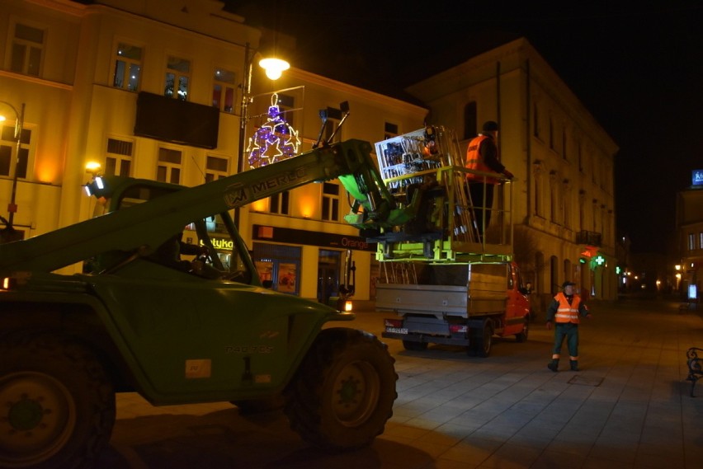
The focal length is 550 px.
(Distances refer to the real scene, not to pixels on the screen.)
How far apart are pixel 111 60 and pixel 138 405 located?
16.5 m

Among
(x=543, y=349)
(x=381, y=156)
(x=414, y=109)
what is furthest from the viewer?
(x=414, y=109)

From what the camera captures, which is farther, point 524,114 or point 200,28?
point 524,114

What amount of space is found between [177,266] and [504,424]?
4372 millimetres

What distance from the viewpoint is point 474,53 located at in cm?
3525

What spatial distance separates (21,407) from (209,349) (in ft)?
4.45

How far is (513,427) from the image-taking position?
6559 mm

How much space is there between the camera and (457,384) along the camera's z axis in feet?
30.5

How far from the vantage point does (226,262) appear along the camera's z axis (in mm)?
5727

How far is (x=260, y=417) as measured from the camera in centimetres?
668

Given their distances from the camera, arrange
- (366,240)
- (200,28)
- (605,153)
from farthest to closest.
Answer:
(605,153)
(200,28)
(366,240)

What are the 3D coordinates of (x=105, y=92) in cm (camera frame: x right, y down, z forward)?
(-897, -517, 1991)

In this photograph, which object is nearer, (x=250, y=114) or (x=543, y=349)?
(x=543, y=349)

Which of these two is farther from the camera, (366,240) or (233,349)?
(366,240)

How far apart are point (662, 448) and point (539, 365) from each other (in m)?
5.95

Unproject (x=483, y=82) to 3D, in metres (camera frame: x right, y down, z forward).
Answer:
(8.21, -9.42, 33.91)

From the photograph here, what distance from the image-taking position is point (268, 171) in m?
5.46

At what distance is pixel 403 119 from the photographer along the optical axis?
31594mm

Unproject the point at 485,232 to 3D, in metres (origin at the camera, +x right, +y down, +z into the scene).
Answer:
(2.57, -0.05, 10.46)

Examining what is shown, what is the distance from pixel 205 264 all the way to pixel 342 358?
5.15 feet

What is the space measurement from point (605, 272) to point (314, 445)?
167ft

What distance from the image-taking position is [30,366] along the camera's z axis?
375 centimetres

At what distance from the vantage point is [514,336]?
17250mm
